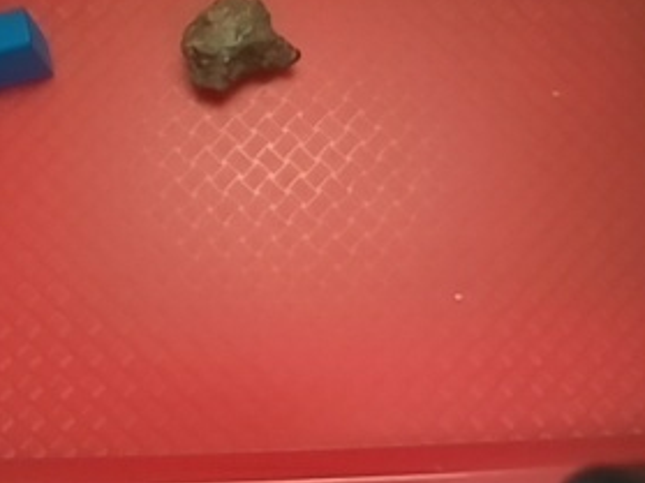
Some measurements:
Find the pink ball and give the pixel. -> Not in view.
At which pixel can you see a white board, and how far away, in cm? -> No white board visible.
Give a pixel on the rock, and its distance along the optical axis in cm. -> 239,38, 26.8 centimeters
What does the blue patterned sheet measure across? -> Not found.
